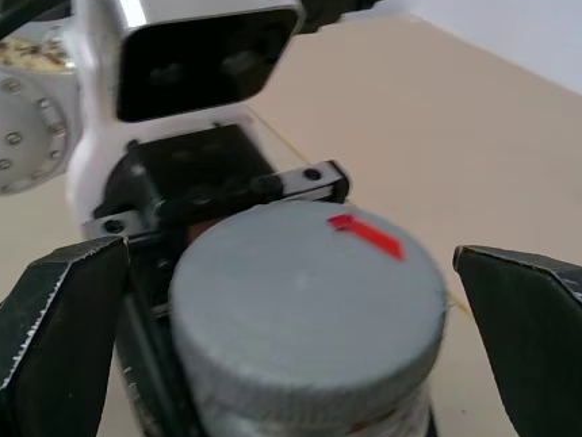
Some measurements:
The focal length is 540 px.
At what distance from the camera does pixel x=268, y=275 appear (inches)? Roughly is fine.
That's 4in.

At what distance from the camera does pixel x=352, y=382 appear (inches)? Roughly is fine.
That's 3in.

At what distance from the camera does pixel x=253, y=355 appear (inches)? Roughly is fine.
That's 3in.

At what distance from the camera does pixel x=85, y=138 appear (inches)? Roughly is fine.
That's 6in.

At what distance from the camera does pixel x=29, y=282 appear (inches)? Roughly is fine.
That's 3in.

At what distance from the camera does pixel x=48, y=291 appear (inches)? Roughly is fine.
That's 3in.

